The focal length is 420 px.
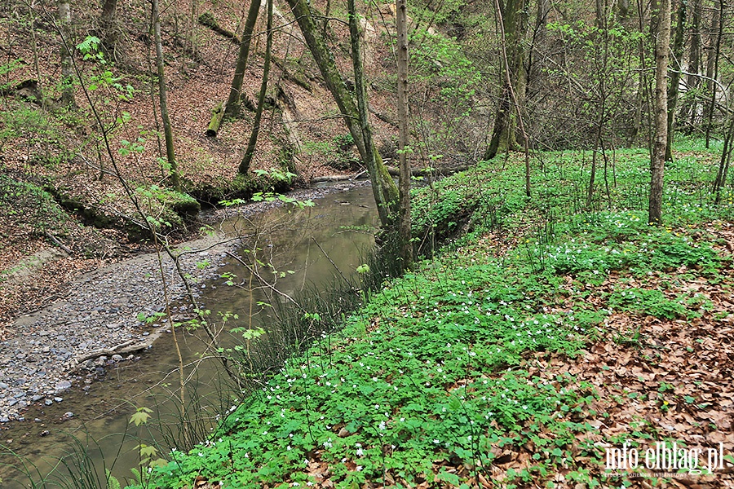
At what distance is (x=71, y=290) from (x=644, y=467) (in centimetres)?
1036

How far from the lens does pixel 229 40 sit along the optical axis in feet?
77.4

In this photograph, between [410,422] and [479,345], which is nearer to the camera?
[410,422]

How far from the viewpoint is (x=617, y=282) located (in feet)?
17.0

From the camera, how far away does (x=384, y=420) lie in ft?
11.6

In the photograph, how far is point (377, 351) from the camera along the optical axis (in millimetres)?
4754

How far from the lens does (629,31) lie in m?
9.83

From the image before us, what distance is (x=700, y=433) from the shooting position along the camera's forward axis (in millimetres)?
3045

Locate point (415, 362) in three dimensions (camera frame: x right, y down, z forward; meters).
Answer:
(0.50, 1.21, 4.30)

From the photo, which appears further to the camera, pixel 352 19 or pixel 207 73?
pixel 207 73

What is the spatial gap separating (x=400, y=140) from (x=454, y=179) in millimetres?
6490

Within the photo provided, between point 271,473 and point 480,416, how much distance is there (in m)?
1.69

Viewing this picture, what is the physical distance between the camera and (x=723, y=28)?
26.3 feet

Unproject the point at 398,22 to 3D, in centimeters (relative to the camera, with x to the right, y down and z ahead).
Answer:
(48, -342, 646)

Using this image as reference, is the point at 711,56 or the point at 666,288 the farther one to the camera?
the point at 711,56

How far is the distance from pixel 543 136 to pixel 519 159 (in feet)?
4.64

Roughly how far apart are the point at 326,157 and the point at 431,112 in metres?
5.97

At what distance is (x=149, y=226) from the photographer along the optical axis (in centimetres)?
469

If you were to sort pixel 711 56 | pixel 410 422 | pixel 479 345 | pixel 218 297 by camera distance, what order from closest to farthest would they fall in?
pixel 410 422
pixel 479 345
pixel 218 297
pixel 711 56

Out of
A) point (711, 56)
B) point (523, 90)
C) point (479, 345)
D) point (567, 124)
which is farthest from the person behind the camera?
point (711, 56)

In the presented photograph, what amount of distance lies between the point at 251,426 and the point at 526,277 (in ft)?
12.8

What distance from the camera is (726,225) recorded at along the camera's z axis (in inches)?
241

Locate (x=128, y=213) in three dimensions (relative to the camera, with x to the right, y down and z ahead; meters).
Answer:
(-6.60, -0.85, 11.62)
